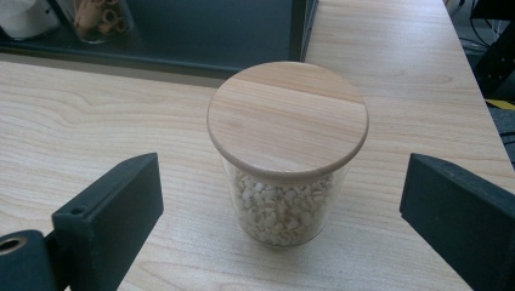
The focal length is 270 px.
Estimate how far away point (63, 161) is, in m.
0.20
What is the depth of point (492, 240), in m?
0.06
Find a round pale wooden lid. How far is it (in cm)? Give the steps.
Position in the image: (288, 117)
Endpoints: (208, 121), (367, 121)
Size in the image = 367 - 208 = 159 px
Physical size ≈ 6.1 cm
Depth = focal length · physical size / size in the image = 270 · 6.1 / 159 = 10.4 cm
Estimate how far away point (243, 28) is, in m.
0.29
